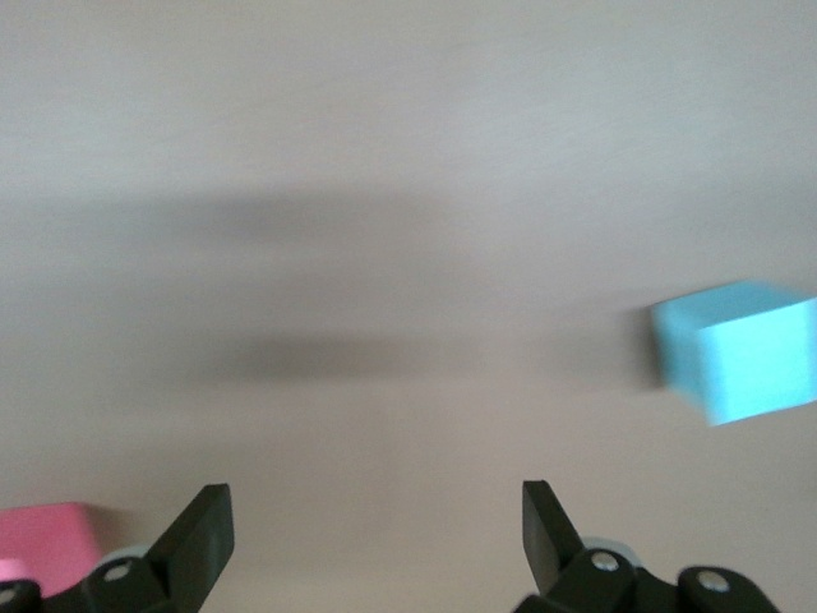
Which side of the photo, bottom or top, should a crop start from so that the small light blue foam cube at [738, 341] disappears before the pink block at [49, 548]?
=> top
After rotating the frame by 180°, which direction from the small light blue foam cube at [738, 341], right or left, would you look to find the pink block at [49, 548]?
=> right
Listing them right to left as the camera sees them, which should I name first, the small light blue foam cube at [738, 341] or the pink block at [49, 548]?
=> the small light blue foam cube
